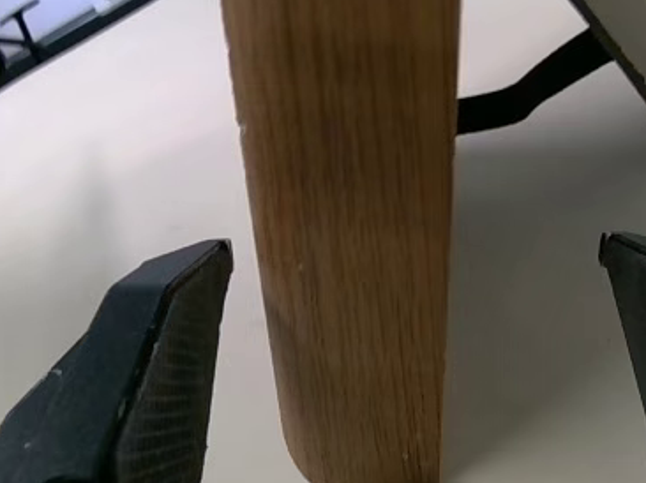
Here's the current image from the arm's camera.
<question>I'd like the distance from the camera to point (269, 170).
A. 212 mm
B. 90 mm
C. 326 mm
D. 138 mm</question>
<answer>B.</answer>
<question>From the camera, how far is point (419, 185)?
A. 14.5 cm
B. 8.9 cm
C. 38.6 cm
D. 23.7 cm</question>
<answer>B.</answer>
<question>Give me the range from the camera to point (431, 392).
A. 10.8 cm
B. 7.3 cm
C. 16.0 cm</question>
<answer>A.</answer>
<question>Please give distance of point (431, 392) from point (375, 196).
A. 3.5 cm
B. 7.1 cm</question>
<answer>A.</answer>
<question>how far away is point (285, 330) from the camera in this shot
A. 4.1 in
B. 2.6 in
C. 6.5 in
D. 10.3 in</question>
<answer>A.</answer>
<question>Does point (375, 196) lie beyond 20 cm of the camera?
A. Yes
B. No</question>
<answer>B.</answer>
